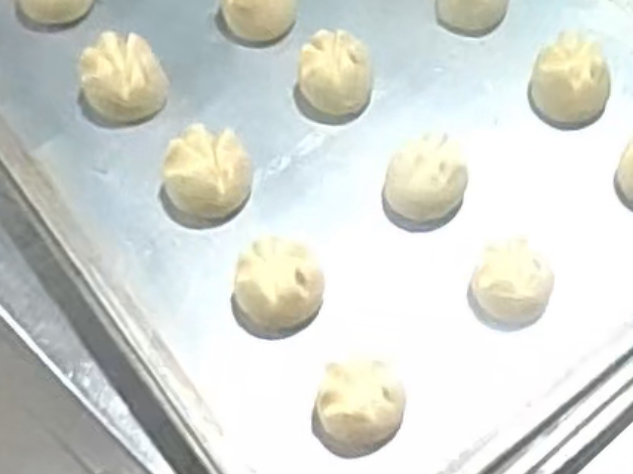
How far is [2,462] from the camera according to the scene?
1.305 meters

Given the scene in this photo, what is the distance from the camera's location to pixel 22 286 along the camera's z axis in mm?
518

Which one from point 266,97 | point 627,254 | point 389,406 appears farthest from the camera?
point 266,97

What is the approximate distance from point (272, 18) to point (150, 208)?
4.72 inches

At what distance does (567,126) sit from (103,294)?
250 millimetres

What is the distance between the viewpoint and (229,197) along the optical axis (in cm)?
47.1

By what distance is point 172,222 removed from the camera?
48.7cm

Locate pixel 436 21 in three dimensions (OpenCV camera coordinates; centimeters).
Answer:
(6.7, -12.1, 52.5)

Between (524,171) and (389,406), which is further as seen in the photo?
(524,171)

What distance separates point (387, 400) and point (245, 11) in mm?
226

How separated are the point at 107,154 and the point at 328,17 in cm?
14.3

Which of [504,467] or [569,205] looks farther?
[569,205]

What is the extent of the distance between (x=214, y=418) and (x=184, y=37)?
0.721 ft

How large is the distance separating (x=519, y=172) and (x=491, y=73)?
6.0 cm

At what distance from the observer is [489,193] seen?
485mm

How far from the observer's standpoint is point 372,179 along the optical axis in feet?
1.620

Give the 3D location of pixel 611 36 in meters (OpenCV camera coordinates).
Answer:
(0.162, -0.111, 0.506)

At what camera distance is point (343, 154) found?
1.641ft

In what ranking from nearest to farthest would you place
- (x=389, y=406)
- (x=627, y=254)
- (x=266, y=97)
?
(x=389, y=406) → (x=627, y=254) → (x=266, y=97)

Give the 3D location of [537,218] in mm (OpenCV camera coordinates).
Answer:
(113, -10, 478)

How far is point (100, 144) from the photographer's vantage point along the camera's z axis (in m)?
0.505

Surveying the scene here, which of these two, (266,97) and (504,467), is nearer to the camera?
(504,467)

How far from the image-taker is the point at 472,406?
1.437 ft
